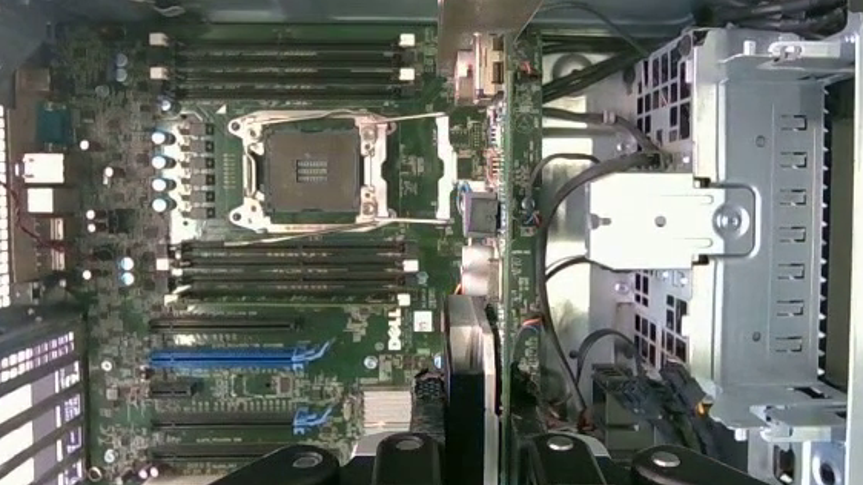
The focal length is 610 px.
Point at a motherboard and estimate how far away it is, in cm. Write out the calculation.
Pixel: (294, 189)
Opposite edges: (69, 280), (532, 280)
Apparent span = 532 - 69 = 463 px
Real span ~ 28.7 cm
Distance = focal length * real span / apparent span = 610 * 28.7 / 463 = 37.8 cm
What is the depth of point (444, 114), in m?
0.370
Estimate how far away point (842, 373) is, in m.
0.306
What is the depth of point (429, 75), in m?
0.375
